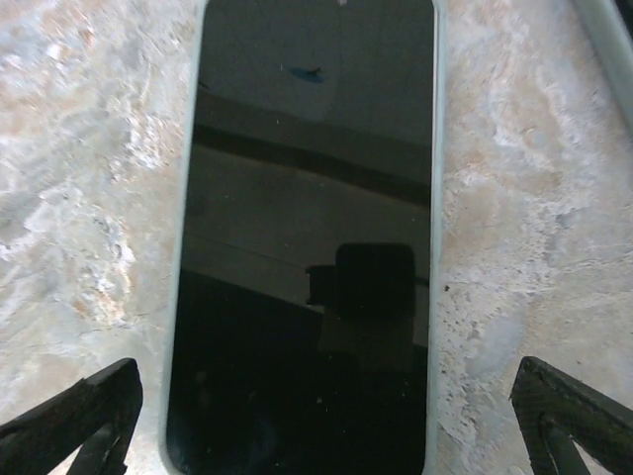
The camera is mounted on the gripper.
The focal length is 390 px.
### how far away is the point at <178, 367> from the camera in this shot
10.8 centimeters

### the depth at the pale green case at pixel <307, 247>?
10.8 centimeters

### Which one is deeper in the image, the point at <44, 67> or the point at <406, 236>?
the point at <44, 67>

